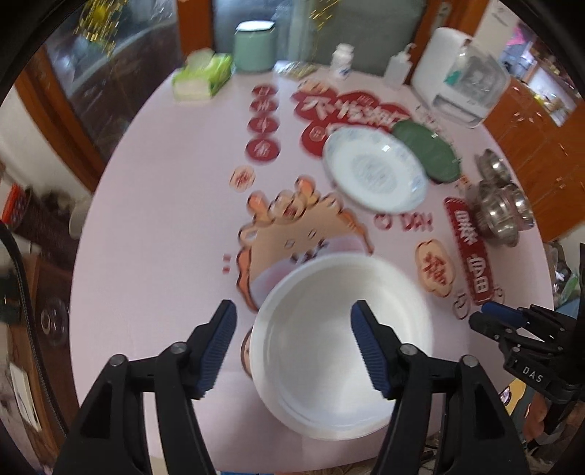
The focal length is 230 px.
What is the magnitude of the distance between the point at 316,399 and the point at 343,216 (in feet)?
0.799

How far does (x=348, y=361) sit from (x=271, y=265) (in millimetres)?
152

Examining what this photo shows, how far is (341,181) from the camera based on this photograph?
0.326 m

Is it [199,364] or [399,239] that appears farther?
[399,239]

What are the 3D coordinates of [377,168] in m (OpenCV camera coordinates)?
(0.146, -0.134, 0.343)

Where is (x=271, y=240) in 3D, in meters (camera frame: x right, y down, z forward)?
(-0.024, -0.009, 0.287)

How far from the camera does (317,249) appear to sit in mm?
288

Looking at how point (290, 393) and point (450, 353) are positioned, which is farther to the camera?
point (450, 353)

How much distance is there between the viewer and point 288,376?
0.224 meters

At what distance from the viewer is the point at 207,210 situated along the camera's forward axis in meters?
0.295

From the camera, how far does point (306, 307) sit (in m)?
0.253

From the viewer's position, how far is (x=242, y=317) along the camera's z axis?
24.9 centimetres

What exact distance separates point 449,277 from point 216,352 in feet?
1.154

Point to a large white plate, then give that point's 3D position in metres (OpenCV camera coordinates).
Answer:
[340, 340], at (0.058, 0.109, 0.245)

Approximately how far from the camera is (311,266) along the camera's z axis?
258 millimetres

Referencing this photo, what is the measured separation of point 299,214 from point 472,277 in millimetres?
319

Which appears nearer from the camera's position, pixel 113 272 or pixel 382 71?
pixel 113 272

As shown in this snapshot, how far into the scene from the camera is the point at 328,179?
0.332m
